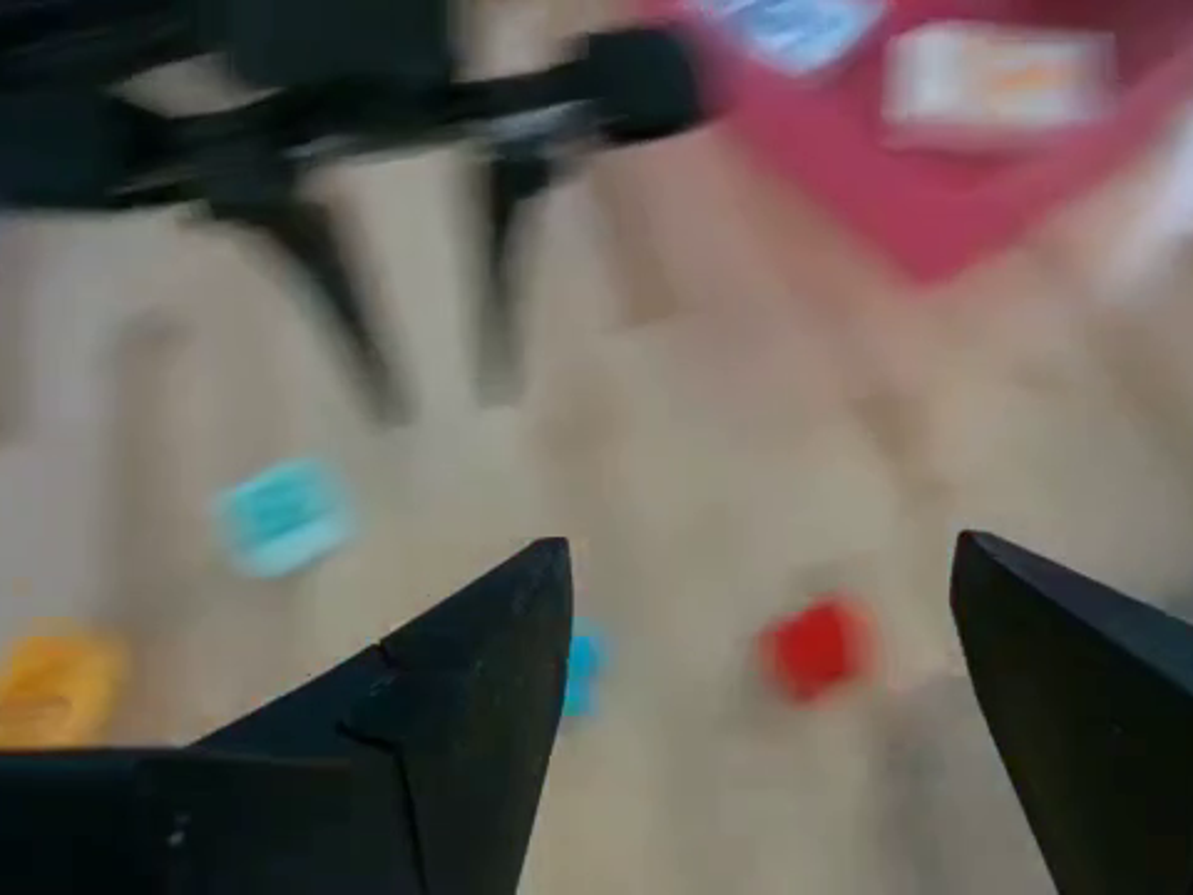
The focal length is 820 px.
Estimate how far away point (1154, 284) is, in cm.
36.1
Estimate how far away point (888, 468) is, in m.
0.325
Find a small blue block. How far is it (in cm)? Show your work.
Location: (279, 510)
Edges: (260, 473), (306, 564)
Apparent size = sqrt((306 - 260)^2 + (564 - 473)^2) = 102 px
Physical size: about 3.9 cm
Depth = focal length * physical size / apparent size = 820 * 3.9 / 102 = 31.4 cm
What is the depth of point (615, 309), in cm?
36.8
